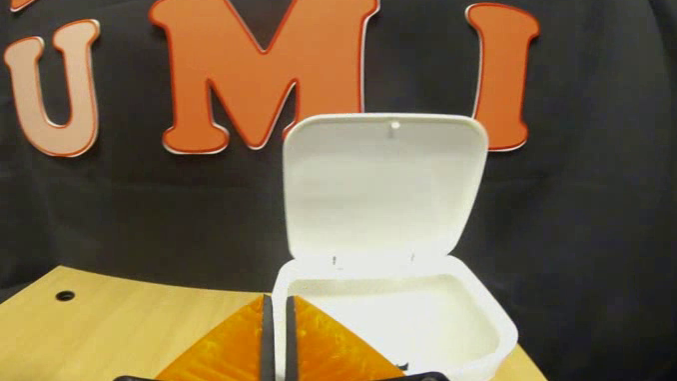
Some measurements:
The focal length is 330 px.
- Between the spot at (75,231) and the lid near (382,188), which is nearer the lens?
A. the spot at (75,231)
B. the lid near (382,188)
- B.
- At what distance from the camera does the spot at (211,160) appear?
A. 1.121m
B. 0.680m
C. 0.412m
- C.
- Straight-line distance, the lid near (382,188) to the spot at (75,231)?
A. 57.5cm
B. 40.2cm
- A.
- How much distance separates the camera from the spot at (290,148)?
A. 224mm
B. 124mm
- A.
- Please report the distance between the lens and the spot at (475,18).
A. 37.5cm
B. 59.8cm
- A.
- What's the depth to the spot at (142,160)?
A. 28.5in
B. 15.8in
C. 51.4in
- B.
